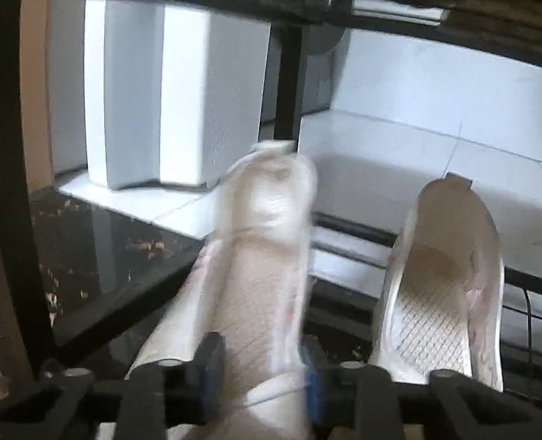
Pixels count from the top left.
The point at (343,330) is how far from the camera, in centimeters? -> about 34.0 cm
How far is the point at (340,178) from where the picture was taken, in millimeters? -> about 754 mm
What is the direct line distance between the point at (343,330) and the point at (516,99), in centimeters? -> about 122.7 cm
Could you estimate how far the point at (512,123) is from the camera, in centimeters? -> about 121.2 cm
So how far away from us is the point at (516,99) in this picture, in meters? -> about 1.182 m
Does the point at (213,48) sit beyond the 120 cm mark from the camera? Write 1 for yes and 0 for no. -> 0
